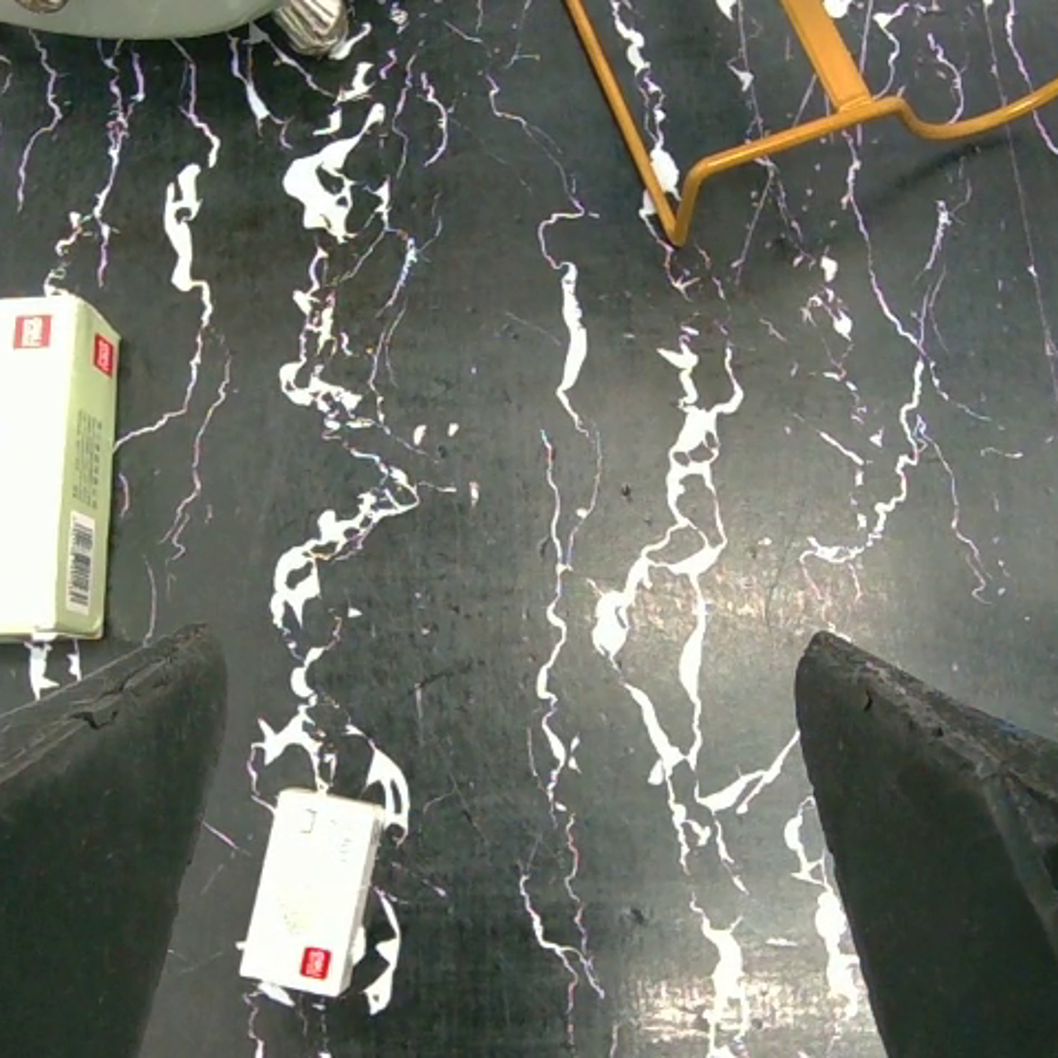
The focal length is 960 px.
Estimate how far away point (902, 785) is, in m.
0.11
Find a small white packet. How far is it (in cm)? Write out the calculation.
Location: (314, 893)
Edges: (294, 991), (338, 797)
Span in pixels = √((338 - 294)² + (991 - 797)²) = 199 px
Actual span ≈ 5.6 cm
Depth = focal length · actual span / span in pixels = 960 · 5.6 / 199 = 27.0 cm
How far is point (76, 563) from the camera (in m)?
0.30
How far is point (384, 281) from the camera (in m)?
0.34
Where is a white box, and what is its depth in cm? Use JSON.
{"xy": [5, 497], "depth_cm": 29.6}
